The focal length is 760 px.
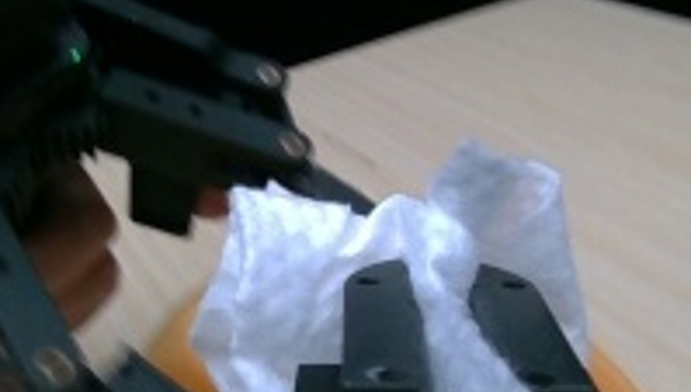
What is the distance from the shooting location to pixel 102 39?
187 mm

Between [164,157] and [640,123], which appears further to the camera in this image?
[640,123]

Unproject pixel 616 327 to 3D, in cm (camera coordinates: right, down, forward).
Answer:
(11.0, 5.4, 30.0)

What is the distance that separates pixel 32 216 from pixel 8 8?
0.05 metres

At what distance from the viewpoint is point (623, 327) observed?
30.0 cm

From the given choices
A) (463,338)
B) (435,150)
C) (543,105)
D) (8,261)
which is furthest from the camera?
(543,105)

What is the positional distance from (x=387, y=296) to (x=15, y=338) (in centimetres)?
8.1

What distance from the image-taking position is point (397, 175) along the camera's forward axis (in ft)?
1.41

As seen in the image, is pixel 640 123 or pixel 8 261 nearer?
pixel 8 261

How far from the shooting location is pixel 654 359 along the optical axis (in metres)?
0.28

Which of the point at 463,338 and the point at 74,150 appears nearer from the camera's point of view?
the point at 463,338

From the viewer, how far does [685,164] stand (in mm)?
407

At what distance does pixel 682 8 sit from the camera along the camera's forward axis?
1549 mm

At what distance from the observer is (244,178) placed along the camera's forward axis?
179 mm

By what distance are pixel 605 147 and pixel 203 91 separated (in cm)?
30.5

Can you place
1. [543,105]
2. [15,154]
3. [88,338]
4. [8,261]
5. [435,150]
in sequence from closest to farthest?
1. [8,261]
2. [15,154]
3. [88,338]
4. [435,150]
5. [543,105]

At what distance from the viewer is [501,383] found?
2.95 inches

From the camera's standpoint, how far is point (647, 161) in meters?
0.42

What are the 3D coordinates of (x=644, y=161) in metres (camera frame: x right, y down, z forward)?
(0.165, -0.019, 0.417)

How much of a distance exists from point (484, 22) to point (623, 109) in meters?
0.20

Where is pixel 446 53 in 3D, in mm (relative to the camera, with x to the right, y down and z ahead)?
(77, -107, 587)

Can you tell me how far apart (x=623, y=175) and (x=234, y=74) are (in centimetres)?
28.0
